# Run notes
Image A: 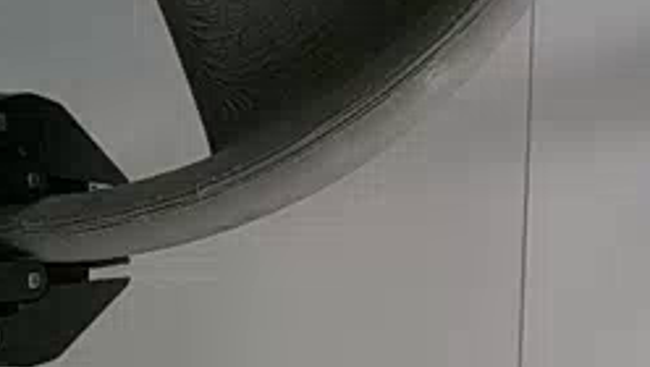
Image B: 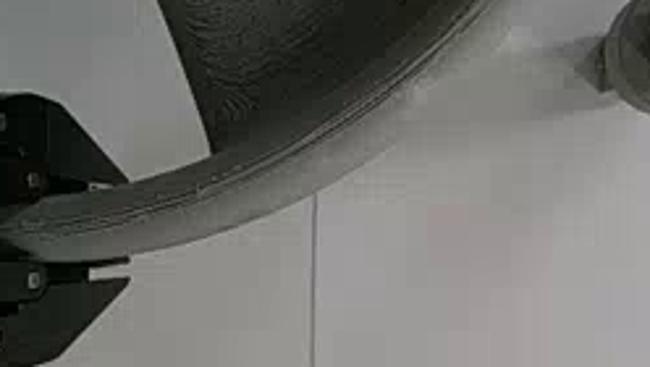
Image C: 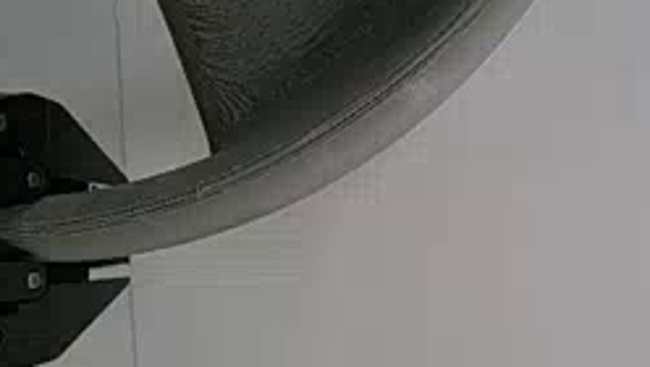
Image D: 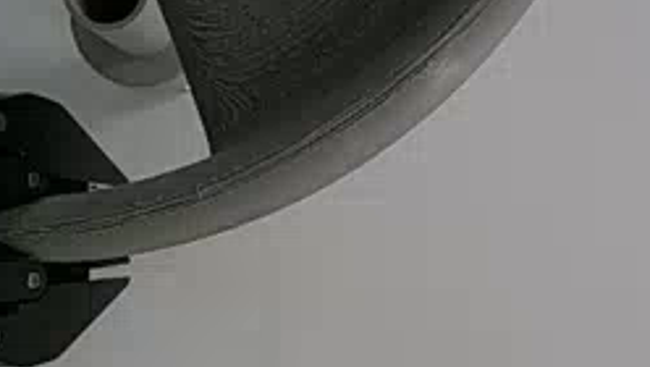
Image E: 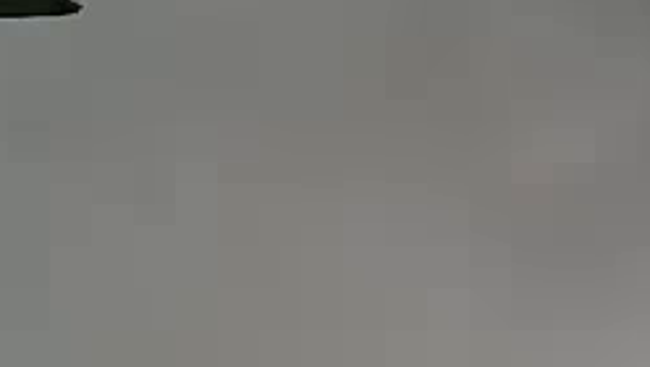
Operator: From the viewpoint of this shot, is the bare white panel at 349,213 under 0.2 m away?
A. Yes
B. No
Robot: B
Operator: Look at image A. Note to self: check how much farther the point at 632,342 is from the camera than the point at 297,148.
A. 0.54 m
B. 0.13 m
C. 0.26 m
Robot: C
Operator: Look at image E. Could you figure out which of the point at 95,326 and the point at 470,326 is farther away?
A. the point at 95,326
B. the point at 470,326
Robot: A
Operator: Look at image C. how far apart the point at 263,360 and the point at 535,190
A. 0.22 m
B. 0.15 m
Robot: A
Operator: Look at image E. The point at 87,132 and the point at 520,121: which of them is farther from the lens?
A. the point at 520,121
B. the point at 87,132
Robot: B
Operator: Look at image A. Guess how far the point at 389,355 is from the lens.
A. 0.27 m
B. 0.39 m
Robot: B
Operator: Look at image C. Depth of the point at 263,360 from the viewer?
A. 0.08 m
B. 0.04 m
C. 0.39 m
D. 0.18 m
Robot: C
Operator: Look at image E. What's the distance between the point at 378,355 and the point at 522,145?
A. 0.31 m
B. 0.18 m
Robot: B
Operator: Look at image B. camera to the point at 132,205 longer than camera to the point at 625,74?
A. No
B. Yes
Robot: A
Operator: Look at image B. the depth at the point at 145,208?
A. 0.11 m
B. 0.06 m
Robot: A
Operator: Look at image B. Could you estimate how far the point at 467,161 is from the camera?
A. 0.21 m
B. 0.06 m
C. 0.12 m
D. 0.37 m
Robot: D
